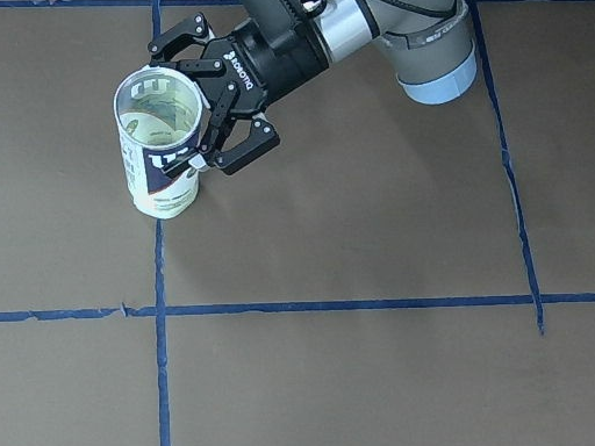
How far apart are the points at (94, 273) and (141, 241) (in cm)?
6.1
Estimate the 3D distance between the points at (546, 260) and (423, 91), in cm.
25.2
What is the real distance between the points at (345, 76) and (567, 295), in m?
0.352
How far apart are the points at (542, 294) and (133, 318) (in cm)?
43.7
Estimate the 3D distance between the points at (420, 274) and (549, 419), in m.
0.191
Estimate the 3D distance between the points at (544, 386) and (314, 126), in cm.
37.2
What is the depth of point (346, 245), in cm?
87.6
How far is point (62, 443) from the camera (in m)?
0.778
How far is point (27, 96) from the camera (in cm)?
93.3
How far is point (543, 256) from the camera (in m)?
0.880
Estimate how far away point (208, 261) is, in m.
0.855
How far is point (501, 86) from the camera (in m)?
0.970
